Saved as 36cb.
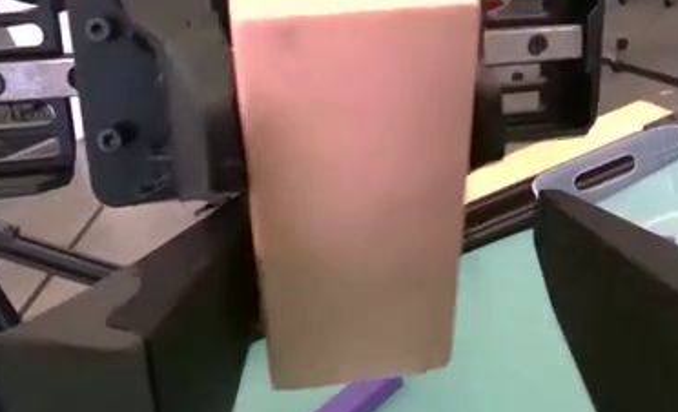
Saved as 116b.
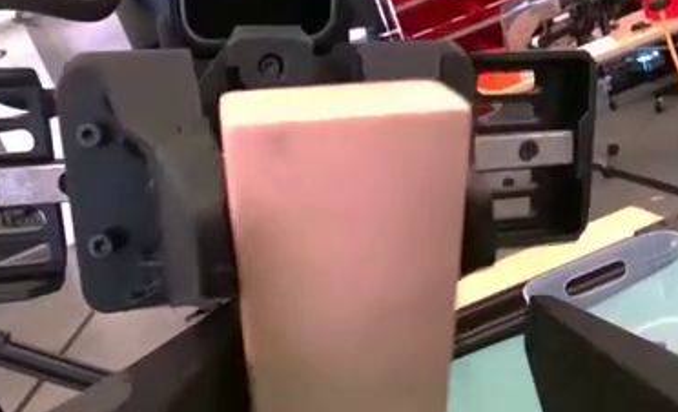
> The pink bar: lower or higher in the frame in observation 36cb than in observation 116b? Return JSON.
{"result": "higher"}
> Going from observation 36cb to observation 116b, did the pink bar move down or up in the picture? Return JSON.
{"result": "down"}
